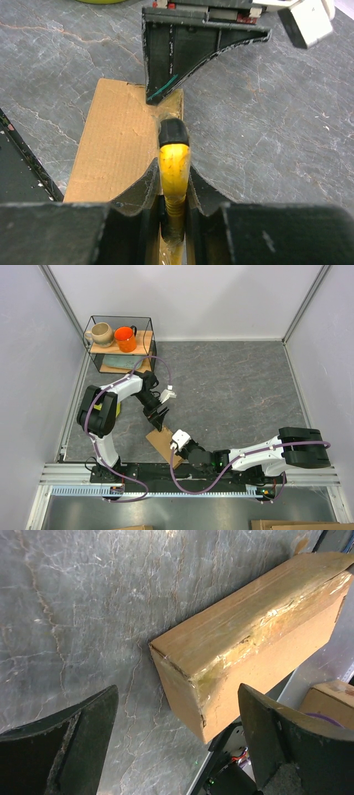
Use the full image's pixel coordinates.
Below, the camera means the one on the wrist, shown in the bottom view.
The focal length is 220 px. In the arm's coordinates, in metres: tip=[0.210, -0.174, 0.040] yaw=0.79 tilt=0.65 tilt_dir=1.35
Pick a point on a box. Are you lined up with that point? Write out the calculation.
Box: at (249, 635)
Where the gripper would land, going straight down: (177, 690)
Gap right in the picture ≈ 0.048 m
Gap up in the picture ≈ 0.035 m
Picture right, in the arm's axes = (cos(yaw), sin(yaw)) = (cos(0.79), sin(0.79)) = (0.704, 0.710)
Picture up, in the arm's axes = (-sin(yaw), cos(yaw)) = (-0.710, 0.704)
Move = gap right × picture right + gap up × picture up = 0.048 × (0.704, 0.710) + 0.035 × (-0.710, 0.704) = (0.009, 0.059) m
New position = tip + move = (0.210, -0.174) + (0.009, 0.059) = (0.219, -0.115) m
Distance to move = √(0.009² + 0.059²) = 0.060 m
Lined up (within 0.02 m)? 0.060 ≥ 0.02, so no
